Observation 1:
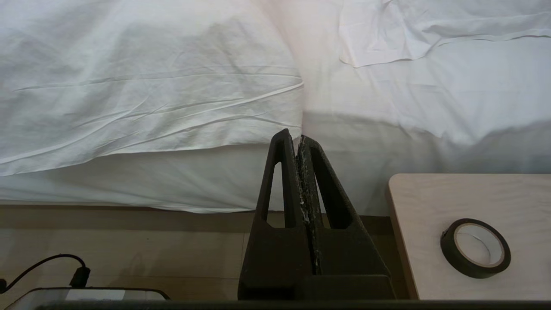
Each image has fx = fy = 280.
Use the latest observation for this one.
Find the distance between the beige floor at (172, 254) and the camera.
The beige floor at (172, 254) sits about 31.9 inches away.

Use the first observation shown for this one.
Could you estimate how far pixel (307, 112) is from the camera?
Pixel (307, 112) sits about 14.1 inches away.

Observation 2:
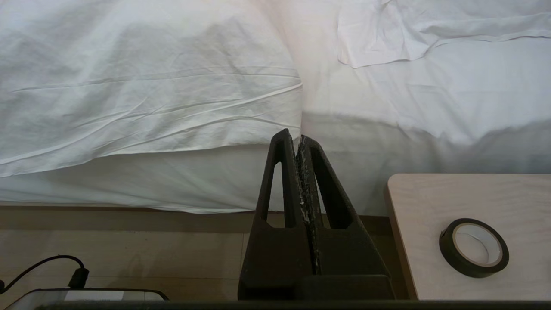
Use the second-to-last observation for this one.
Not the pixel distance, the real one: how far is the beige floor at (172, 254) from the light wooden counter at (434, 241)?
They're about 28.7 inches apart.

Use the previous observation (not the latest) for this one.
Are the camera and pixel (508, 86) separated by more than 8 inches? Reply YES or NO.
YES

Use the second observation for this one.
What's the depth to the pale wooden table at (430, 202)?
About 12.9 inches.

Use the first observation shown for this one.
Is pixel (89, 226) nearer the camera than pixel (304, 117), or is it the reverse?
Looks like pixel (304, 117).

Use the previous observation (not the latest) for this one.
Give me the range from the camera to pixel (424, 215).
Its depth is about 12.4 inches.

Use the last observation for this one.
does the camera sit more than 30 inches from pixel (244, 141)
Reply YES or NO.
NO

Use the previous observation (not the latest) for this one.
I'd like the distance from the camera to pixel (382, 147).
14.9 inches, roughly.

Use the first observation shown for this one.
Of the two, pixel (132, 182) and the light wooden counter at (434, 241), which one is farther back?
I'd go with pixel (132, 182).

